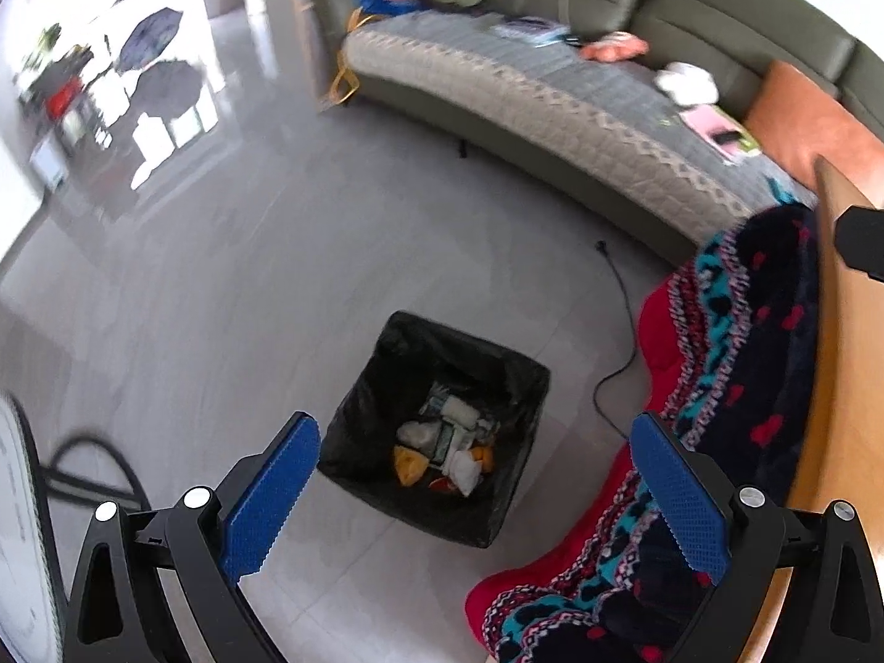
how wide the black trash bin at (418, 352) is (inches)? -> 12.7 inches
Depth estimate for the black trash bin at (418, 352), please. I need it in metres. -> 0.737 metres
